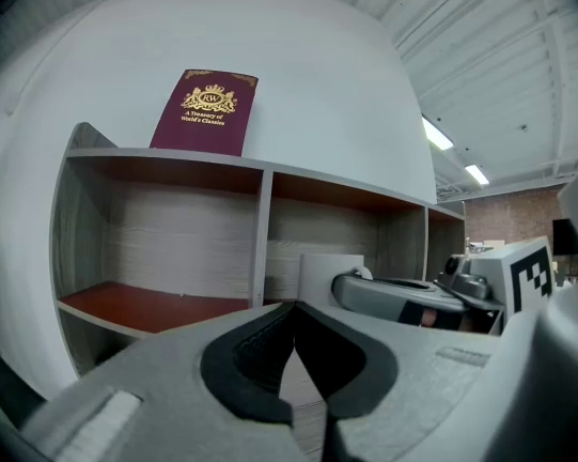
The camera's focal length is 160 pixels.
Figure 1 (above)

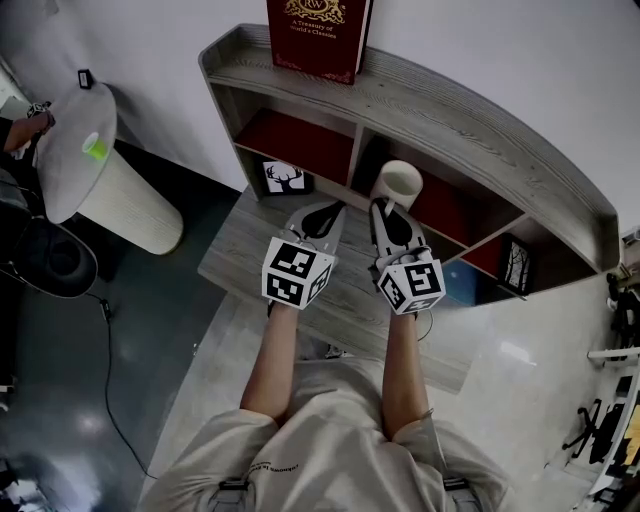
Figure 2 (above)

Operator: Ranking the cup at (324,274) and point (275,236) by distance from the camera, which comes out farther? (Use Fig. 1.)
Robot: Between the cup at (324,274) and point (275,236), the more distant from the lens is point (275,236).
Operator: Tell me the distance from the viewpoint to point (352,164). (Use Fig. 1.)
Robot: The camera is separated from point (352,164) by 361 mm.
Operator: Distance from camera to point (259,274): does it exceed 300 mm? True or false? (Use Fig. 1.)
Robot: False.
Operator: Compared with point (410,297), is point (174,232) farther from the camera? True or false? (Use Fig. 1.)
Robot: True.
